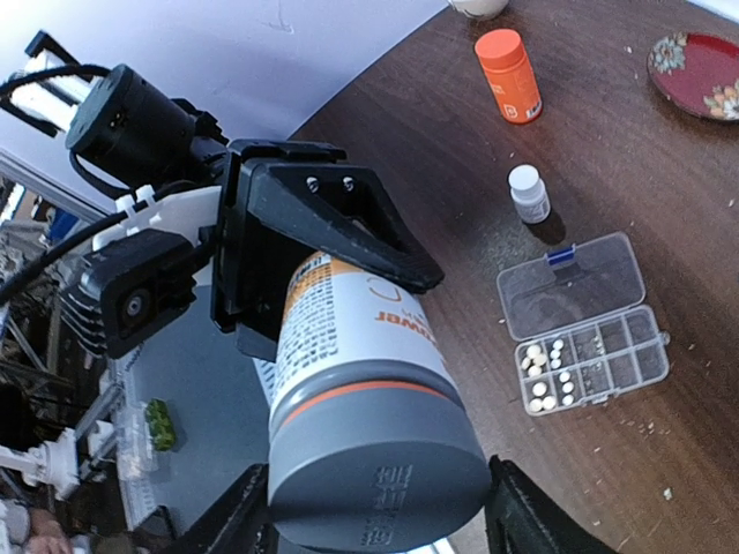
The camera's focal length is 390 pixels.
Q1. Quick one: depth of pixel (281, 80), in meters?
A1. 0.649 meters

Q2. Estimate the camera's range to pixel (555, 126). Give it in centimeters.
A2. 40.1 centimeters

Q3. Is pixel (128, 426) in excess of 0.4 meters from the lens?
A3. Yes

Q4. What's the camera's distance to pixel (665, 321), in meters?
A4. 0.274 meters

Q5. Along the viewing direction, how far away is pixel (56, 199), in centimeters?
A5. 55.5 centimeters

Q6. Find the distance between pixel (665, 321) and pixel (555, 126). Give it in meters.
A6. 0.251 meters

